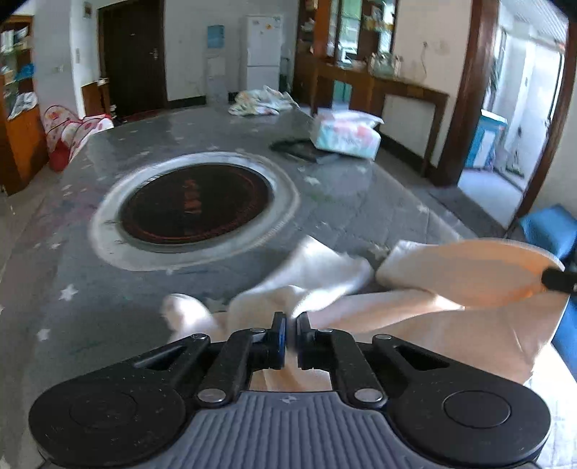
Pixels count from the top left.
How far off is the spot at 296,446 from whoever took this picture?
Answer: 4.4 cm or so.
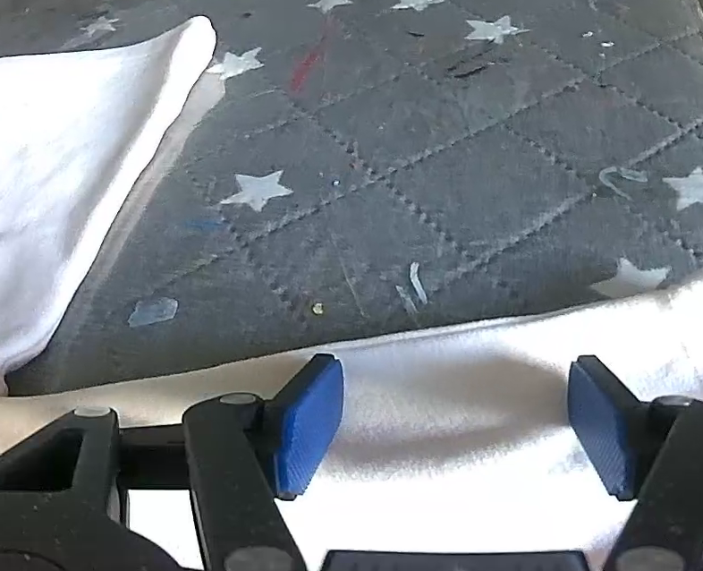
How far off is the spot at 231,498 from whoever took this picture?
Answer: 7.0 cm or so.
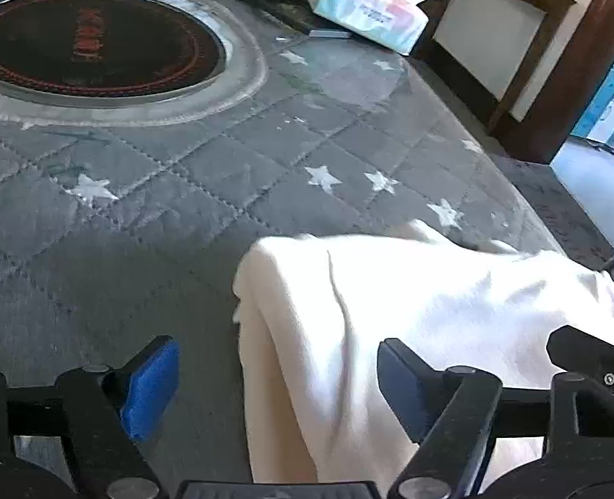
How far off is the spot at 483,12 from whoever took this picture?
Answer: 221.5 cm or so.
